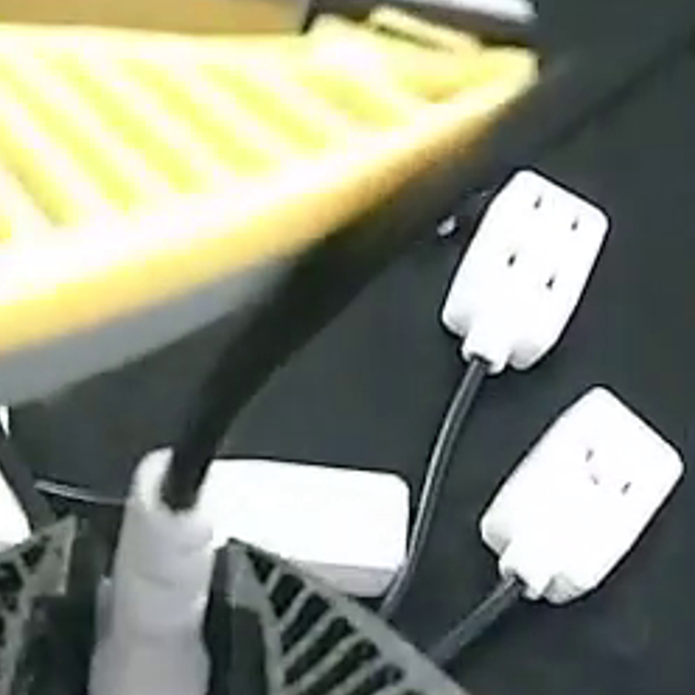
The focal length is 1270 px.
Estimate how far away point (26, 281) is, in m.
0.068
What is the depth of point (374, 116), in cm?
8.0
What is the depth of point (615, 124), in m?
0.385
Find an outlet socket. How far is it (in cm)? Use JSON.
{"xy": [522, 270], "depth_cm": 33.4}
